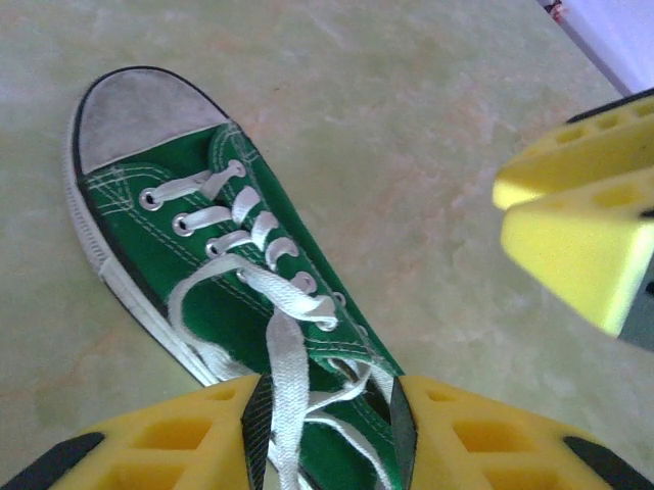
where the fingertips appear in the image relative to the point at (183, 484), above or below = above
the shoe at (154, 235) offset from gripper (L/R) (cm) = 7.4 to the left
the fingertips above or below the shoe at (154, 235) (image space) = below
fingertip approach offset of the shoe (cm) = 7.8
